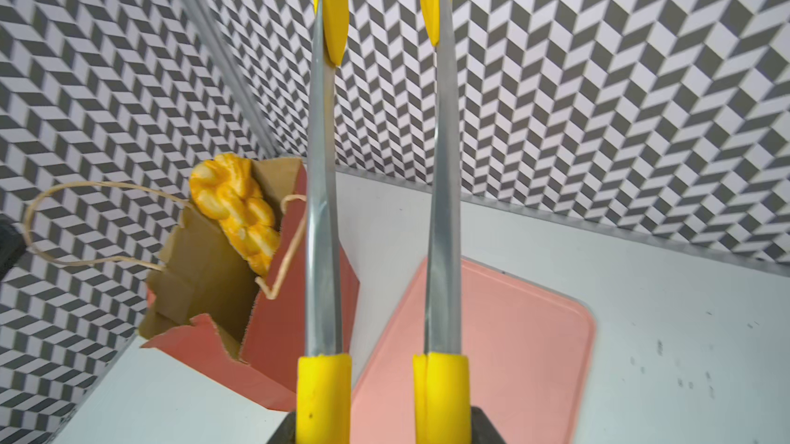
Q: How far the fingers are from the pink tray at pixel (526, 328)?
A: The pink tray at pixel (526, 328) lies roughly 44.8 centimetres from the fingertips.
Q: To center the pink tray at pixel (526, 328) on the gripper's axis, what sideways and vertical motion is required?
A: The alignment correction needed for the pink tray at pixel (526, 328) in the end effector's frame is 24.0 centimetres to the right and 23.0 centimetres down.
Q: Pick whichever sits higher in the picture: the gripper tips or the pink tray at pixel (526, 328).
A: In the picture, the pink tray at pixel (526, 328) appears higher than the gripper tips.
